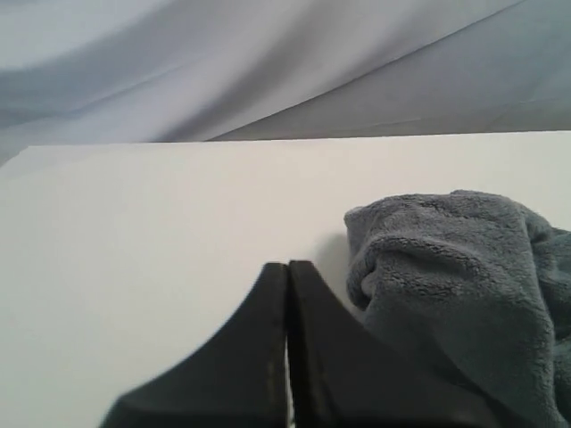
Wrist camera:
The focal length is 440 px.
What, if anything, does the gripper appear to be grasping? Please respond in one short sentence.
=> The gripper does not appear to be grasping anything.
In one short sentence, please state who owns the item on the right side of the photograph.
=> The owner of that item cannot be determined from the photograph.
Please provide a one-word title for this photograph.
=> Cloth
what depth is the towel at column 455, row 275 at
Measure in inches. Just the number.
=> 10.6
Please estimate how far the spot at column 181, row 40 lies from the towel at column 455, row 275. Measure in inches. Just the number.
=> 38.8
